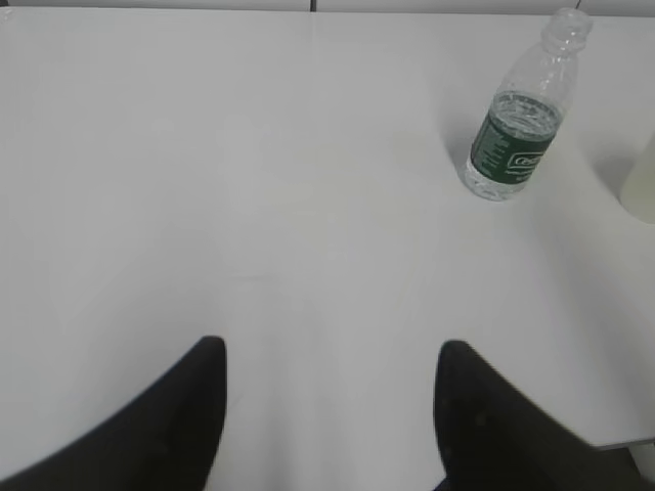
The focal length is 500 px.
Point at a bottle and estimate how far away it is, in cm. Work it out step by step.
Pixel: (517, 118)
Edge pixels: (499, 87), (563, 121)
Span in the image = √((563 − 499)² + (121 − 87)²) = 72 px
Physical span ≈ 5.9 cm
Distance from the camera = focal length × physical span ÷ span in the image = 500 × 5.9 ÷ 72 = 41.0 cm
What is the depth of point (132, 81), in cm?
54.1
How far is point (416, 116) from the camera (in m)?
0.548
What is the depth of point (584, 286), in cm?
41.9
